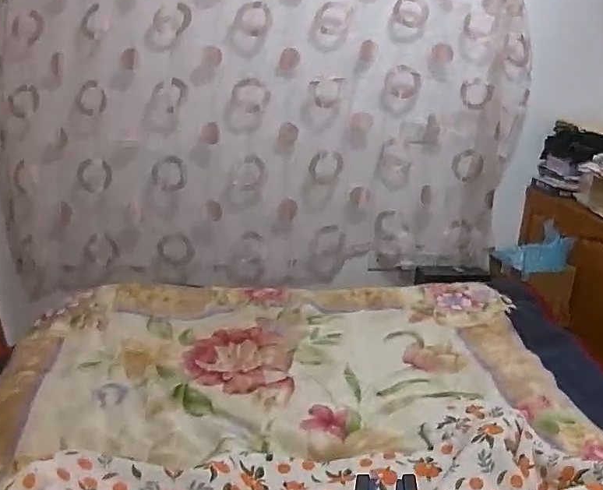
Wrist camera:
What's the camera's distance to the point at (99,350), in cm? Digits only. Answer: 103.0
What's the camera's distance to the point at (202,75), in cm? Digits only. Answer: 185.2
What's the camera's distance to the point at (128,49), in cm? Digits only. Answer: 176.8
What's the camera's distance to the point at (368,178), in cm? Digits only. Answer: 205.9
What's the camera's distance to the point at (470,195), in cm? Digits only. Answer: 209.8
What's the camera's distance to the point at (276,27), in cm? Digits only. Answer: 183.3
